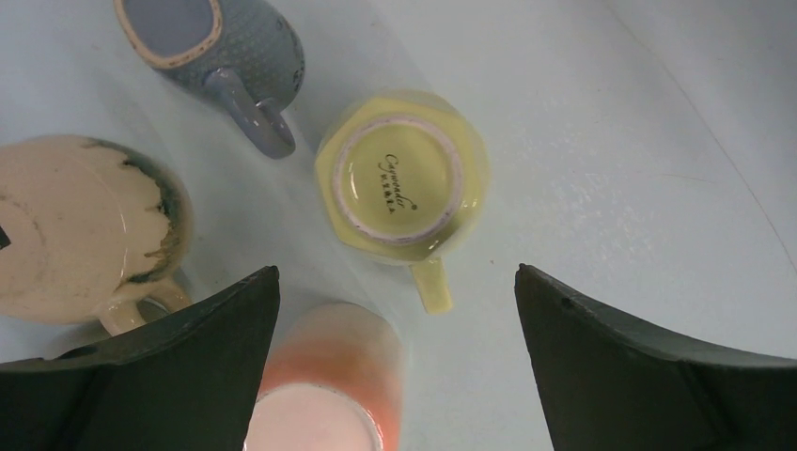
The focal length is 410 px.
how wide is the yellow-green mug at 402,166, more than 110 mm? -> No.
